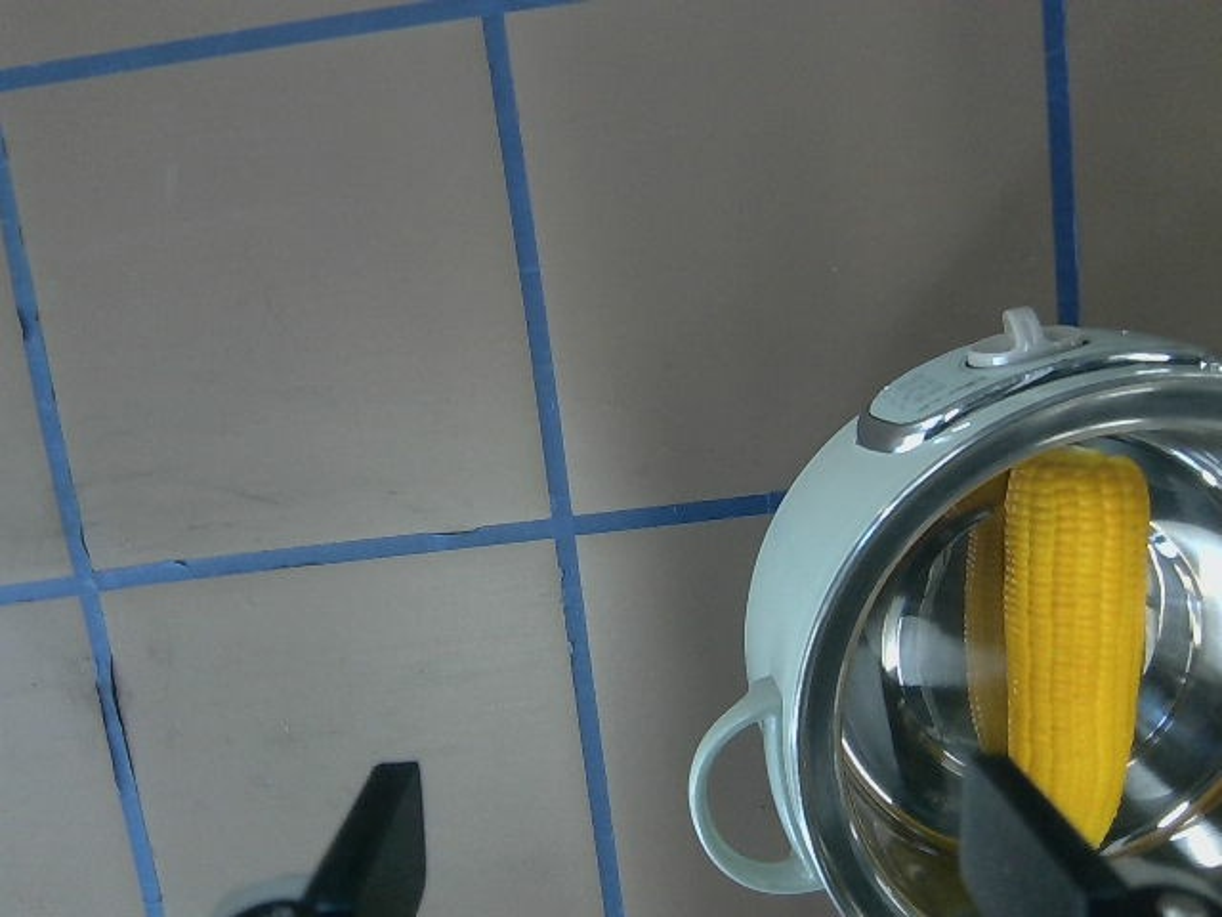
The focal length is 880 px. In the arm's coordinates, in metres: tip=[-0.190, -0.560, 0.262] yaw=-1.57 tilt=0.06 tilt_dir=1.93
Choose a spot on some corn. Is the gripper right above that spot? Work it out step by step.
Corn: pixel (1075, 516)
Going straight down, the gripper lands at: (672, 513)
Gap right in the picture ≈ 0.144 m
Gap up in the picture ≈ 0.016 m
Picture right, in the arm's axes = (cos(yaw), sin(yaw)) = (cos(-1.57), sin(-1.57)) = (0.001, -1.000)
Picture up, in the arm's axes = (-sin(yaw), cos(yaw)) = (1.000, 0.001)
Move = gap right · picture right + gap up · picture up = 0.144 · (0.001, -1.000) + 0.016 · (1.000, 0.001) = (0.016, -0.144) m
New position = tip + move = (-0.190, -0.560) + (0.016, -0.144) = (-0.174, -0.704) m
Distance to move = √(0.016² + (-0.144)²) = 0.145 m
Lined up (within 0.02 m)? 0.145 ≥ 0.02, so no
